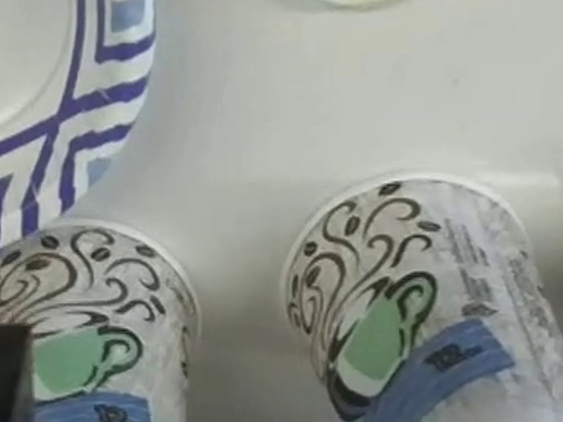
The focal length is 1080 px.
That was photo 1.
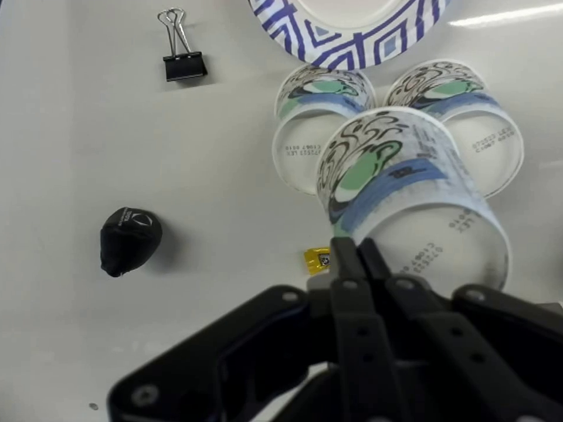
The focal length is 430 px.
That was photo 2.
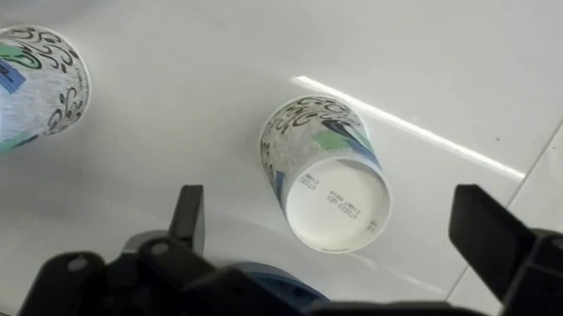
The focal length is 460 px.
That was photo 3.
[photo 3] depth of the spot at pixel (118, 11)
It's roughly 33.0 cm from the lens.
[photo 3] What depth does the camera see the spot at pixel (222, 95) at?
I'd say 35.7 cm.
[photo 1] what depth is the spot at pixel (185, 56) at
34.0 cm from the camera.
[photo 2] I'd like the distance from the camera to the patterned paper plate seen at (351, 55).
Roughly 31.7 cm.
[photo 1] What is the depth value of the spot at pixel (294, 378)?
Estimated at 41.1 cm.
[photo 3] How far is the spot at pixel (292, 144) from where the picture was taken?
Around 29.6 cm.
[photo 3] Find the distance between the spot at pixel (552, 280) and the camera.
It's 10.0 cm away.
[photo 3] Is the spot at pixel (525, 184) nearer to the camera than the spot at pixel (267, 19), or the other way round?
Closer: the spot at pixel (267, 19)
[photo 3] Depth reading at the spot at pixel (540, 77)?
36.3 cm or so.
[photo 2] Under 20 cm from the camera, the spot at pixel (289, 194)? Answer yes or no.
No
